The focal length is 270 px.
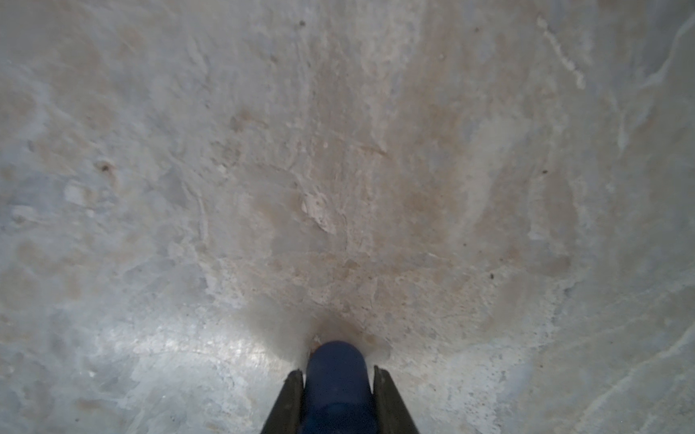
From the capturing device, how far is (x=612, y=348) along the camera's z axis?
0.12 m

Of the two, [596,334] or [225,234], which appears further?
[596,334]

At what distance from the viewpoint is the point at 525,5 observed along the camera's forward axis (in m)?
0.09

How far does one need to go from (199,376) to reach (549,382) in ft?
0.48

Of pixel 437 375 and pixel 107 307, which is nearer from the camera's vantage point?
pixel 107 307

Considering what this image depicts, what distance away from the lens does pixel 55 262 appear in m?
0.08

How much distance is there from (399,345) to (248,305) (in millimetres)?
60

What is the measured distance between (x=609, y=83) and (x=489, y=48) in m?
0.04

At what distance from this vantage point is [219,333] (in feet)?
0.31

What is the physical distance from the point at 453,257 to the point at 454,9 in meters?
0.07

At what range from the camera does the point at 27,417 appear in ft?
0.30

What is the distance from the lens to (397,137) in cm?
9.0

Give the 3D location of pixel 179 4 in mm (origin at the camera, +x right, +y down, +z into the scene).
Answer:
(-46, -54, 76)

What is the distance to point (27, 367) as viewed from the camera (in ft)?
0.29

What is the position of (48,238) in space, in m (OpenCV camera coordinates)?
(-0.094, 0.006, 0.082)

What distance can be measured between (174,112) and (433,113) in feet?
0.26

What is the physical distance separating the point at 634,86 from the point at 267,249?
135 millimetres

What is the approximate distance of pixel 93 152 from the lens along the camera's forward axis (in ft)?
0.26

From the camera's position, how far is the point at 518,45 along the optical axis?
9.0 centimetres

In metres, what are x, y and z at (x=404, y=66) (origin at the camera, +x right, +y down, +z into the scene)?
(0.017, -0.043, 0.087)
